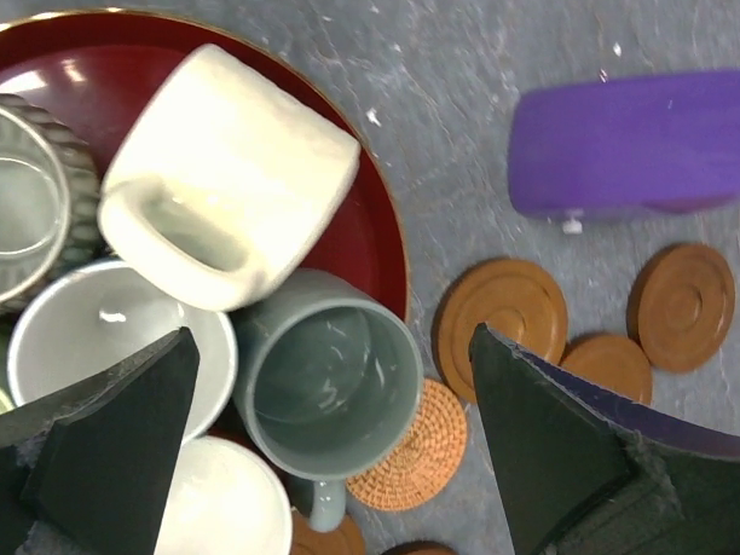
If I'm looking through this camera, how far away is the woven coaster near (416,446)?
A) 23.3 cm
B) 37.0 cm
B
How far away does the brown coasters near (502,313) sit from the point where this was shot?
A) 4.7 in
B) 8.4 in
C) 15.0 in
C
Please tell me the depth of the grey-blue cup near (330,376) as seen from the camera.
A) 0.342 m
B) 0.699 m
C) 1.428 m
A
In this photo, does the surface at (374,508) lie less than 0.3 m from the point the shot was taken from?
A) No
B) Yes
A
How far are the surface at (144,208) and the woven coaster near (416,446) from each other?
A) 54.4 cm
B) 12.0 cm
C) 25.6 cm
C
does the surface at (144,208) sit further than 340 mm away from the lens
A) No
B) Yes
A
